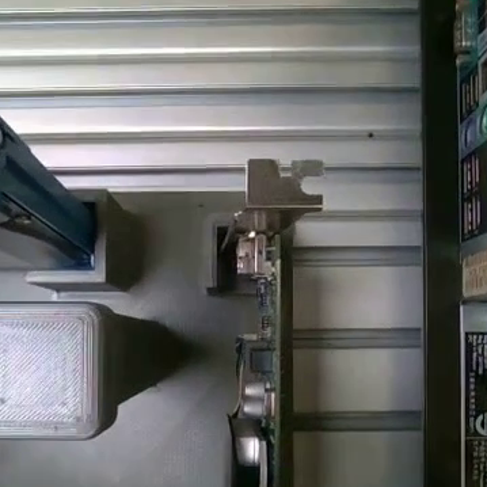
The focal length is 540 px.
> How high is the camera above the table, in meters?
0.25 m
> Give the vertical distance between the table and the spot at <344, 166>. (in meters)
0.00 m
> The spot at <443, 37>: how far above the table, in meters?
0.02 m
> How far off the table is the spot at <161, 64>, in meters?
0.00 m
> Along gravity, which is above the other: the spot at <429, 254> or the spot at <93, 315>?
the spot at <93, 315>
